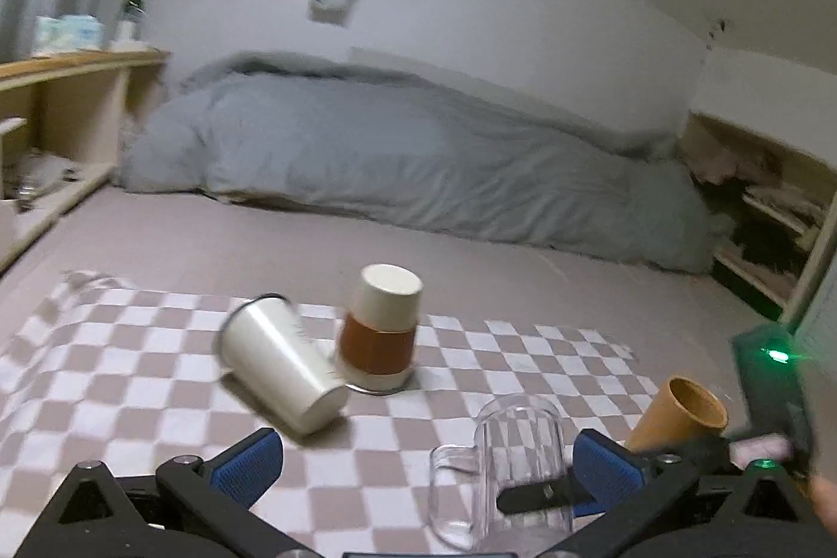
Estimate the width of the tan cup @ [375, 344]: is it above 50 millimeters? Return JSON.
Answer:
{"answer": true}
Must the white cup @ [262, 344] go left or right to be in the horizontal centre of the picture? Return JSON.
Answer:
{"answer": "right"}
